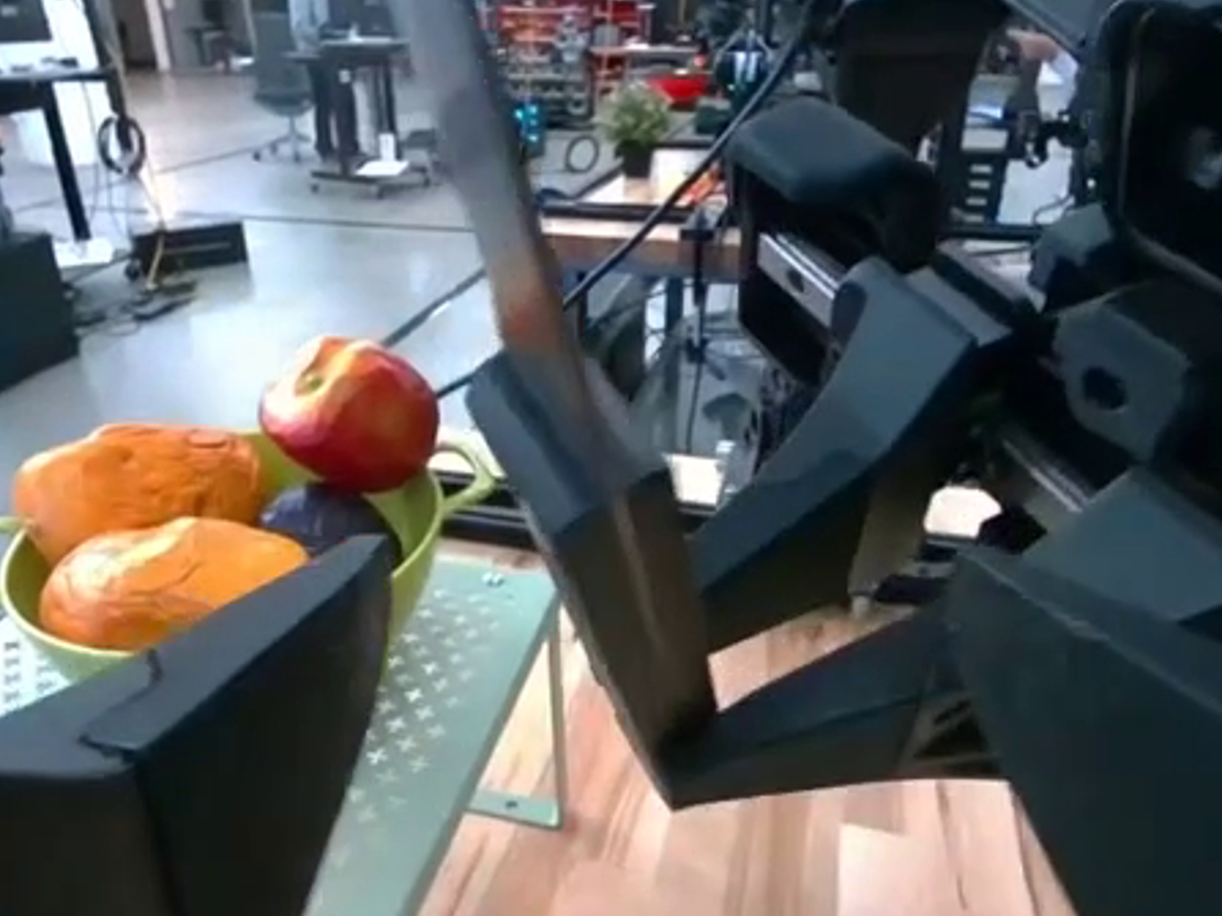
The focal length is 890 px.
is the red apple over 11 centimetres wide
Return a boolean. False
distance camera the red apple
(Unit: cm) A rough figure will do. The red apple sits about 33 centimetres away.
